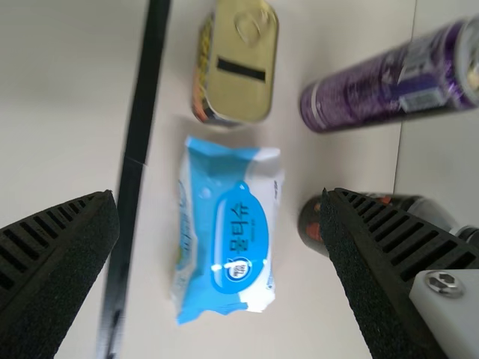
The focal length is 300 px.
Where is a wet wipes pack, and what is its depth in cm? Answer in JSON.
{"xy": [227, 232], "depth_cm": 21.5}
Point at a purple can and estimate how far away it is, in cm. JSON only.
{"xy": [388, 79], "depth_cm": 20.9}
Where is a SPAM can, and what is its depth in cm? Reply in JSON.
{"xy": [240, 64], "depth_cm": 22.9}
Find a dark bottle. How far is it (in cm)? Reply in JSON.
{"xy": [311, 224], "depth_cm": 28.4}
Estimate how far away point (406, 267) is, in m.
0.071
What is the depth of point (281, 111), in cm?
30.0
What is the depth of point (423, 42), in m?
0.191
